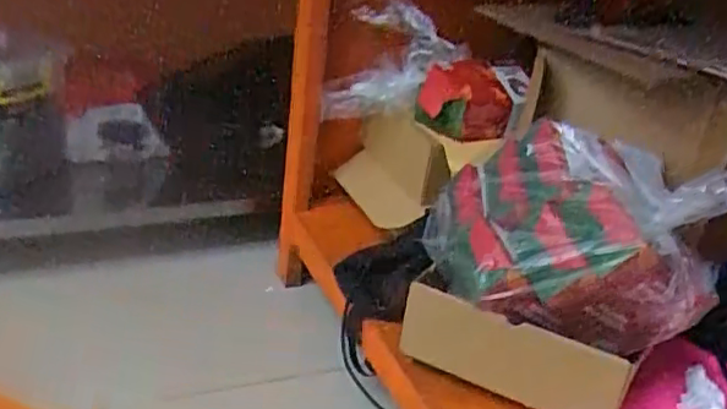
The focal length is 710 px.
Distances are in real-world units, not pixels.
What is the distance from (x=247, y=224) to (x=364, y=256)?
0.340 metres

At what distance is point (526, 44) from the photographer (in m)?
1.050

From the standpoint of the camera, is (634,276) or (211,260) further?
(211,260)

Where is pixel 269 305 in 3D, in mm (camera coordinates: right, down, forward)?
(-170, 184, 1291)

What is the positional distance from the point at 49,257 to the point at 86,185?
15.4 centimetres

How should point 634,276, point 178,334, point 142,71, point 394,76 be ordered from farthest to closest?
point 178,334 > point 142,71 > point 394,76 > point 634,276

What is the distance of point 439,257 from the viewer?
876mm

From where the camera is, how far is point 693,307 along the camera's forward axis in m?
0.767

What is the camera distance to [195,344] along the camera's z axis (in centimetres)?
131.6

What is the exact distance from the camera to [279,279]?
1.287m

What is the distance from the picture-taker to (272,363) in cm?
128.0

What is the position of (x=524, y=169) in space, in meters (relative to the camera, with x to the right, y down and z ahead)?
(0.179, -0.039, 0.800)

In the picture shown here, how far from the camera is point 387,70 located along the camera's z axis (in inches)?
41.78

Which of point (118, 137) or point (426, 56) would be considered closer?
point (426, 56)

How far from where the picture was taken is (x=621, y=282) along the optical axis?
0.719 meters

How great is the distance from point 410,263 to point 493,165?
0.168 m

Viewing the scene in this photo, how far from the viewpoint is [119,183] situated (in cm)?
127.2

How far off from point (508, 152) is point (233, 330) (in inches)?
26.77

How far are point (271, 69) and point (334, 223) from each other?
328mm

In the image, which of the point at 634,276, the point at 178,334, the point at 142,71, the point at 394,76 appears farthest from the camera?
the point at 178,334

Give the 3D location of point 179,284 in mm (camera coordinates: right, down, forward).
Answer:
(-348, 152, 1341)

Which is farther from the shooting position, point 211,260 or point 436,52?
point 211,260

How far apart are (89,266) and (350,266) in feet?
1.818
